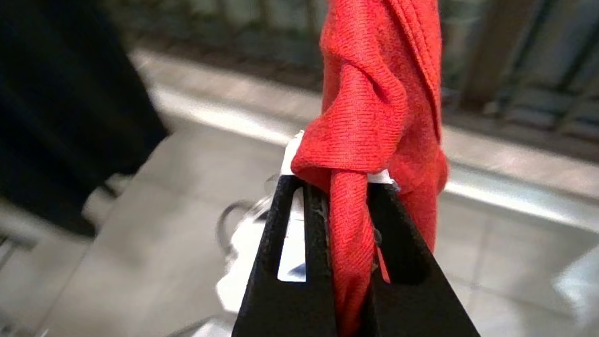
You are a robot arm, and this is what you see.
**Question:** Pixel <185, 229> is how far from the camera?
**Answer:** It's roughly 1.47 m from the lens.

**Question:** Pixel <19, 99> is how far from the camera?
**Answer:** It's roughly 0.65 m from the lens.

**Question:** Pixel <521, 316> is how far from the camera?
**Answer:** It's roughly 1.15 m from the lens.

**Question:** Pixel <77, 327> is how far from the camera?
**Answer:** It's roughly 1.35 m from the lens.

**Question:** Pixel <207, 279> is how far from the camera?
**Answer:** It's roughly 1.36 m from the lens.

**Question:** Pixel <500, 169> is how far from the camera?
**Answer:** It's roughly 1.07 m from the lens.

**Question:** What distance separates pixel <477, 289> from the camera?
**Answer:** The camera is 1.20 m from pixel <477, 289>.

**Question:** Estimate the true distance between pixel <185, 229> and pixel <521, 316>.
**Answer:** 1.05 m or so.

